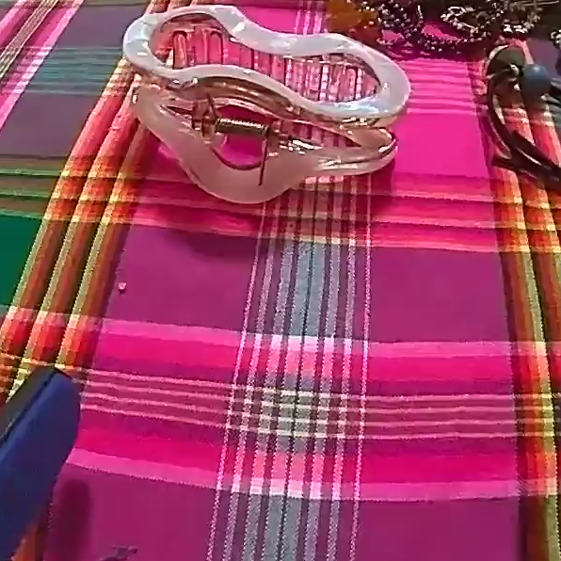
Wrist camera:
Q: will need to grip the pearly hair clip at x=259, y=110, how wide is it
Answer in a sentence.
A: Edge to edge, the pearly hair clip at x=259, y=110 spans 55 mm.
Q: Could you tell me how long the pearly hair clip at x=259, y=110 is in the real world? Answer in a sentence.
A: Taking its longest dimension, the pearly hair clip at x=259, y=110 measures about 81 mm.
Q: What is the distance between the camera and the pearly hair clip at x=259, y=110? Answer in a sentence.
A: From the viewpoint of this photo, the pearly hair clip at x=259, y=110 is 159 mm away.
